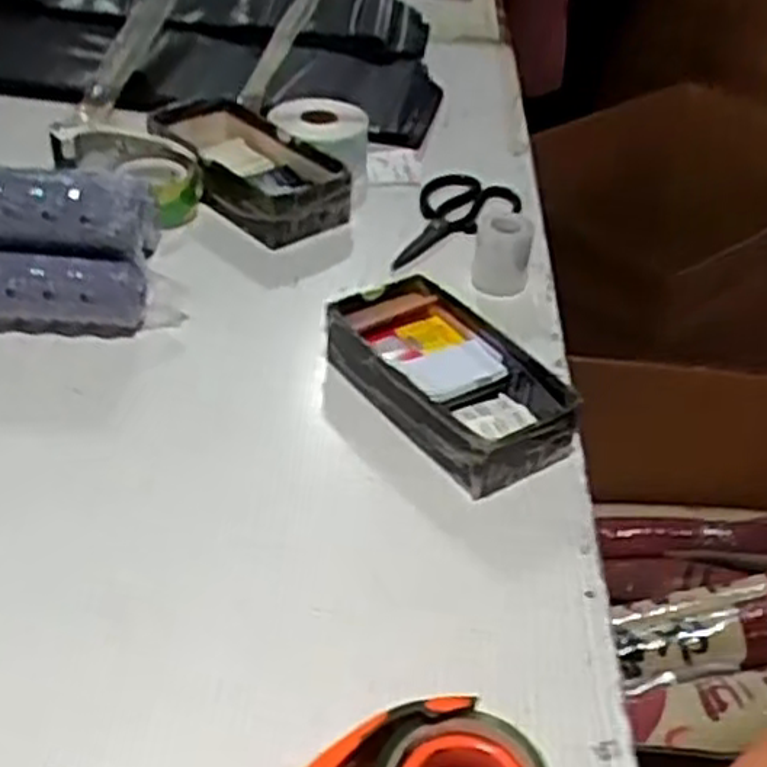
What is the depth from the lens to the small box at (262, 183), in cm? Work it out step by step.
Edges: (151, 114), (343, 224)
Real size across the line of sight ≈ 22.9 cm
Size in pixels = √((343 − 151)² + (224 − 114)²) = 221 px
Focal length ≈ 940 px
Distance = focal length × real size ÷ size in pixels = 940 × 22.9 ÷ 221 = 97.4 cm
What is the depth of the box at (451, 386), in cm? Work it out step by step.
Edges: (358, 292), (547, 466)
Real size across the line of sight ≈ 21.1 cm
Size in pixels = √((547 − 358)² + (466 − 292)²) = 257 px
Distance = focal length × real size ÷ size in pixels = 940 × 21.1 ÷ 257 = 77.2 cm
